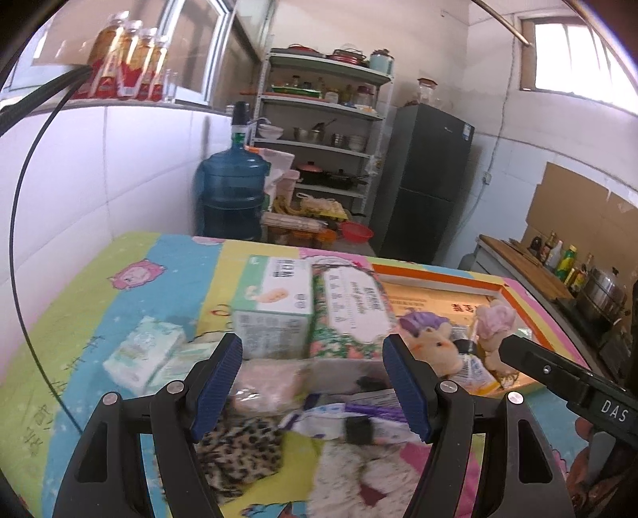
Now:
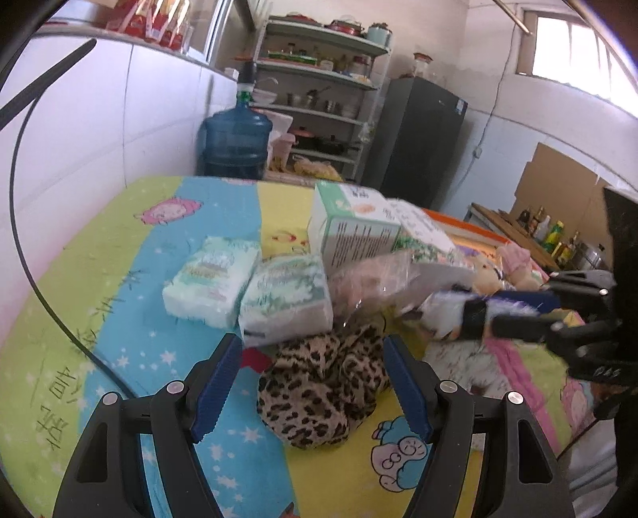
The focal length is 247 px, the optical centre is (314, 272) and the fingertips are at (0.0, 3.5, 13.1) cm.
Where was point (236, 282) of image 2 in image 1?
[152, 364]
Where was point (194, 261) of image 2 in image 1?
[126, 341]
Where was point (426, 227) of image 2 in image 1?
[358, 308]
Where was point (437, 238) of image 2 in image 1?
[366, 322]
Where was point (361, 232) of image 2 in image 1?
[267, 324]
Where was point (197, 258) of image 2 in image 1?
[129, 338]
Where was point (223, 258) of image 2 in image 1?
[147, 340]
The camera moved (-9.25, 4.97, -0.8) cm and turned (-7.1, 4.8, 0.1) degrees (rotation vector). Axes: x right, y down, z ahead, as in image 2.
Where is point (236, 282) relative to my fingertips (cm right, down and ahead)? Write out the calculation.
Same point in image 1: (152, 364)
Lens distortion: too large to triangulate
Depth by eye ≈ 16.2 cm
Right of the camera ≈ -5.3 cm
Down from the camera ≈ 0.6 cm
Offset = (right, down, depth) − fingertips = (-5.3, 0.6, 16.2) − (0.0, 3.5, 13.1) = (-5.3, -2.9, 3.1) cm
Between the fingers? no
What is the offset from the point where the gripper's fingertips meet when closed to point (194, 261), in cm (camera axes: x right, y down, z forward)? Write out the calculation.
Same point in image 1: (126, 341)
Lens distortion: too large to triangulate
Depth by eye ≈ 16.6 cm
Right of the camera ≈ -8.8 cm
Down from the camera ≈ -0.8 cm
Offset = (right, down, depth) − fingertips = (-8.8, -0.8, 16.6) − (0.0, 3.5, 13.1) = (-8.8, -4.3, 3.5) cm
Between the fingers? no
